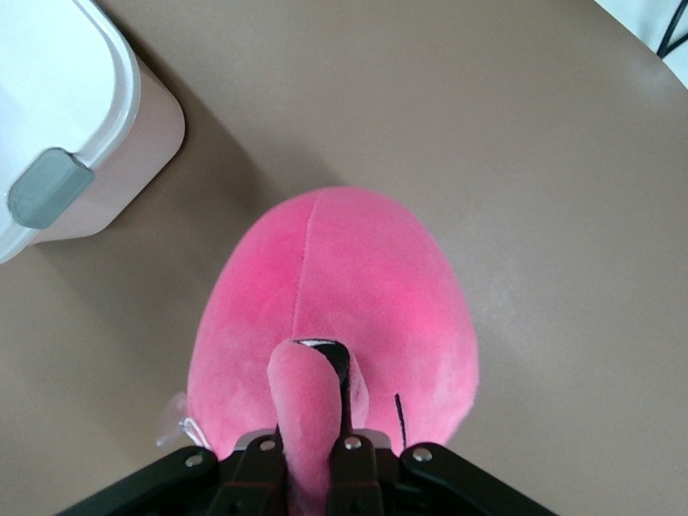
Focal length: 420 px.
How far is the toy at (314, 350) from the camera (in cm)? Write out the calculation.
Physical size ≈ 13.9 cm
Opposite edges: (193, 422), (452, 270)
Apparent size = √((452 − 193)² + (422 − 270)²) = 300 px
Distance from the camera = focal length × physical size / apparent size = 420 × 13.9 / 300 = 19.5 cm
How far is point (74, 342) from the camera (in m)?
0.475
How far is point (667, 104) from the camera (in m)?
0.396
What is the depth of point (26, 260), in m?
0.475
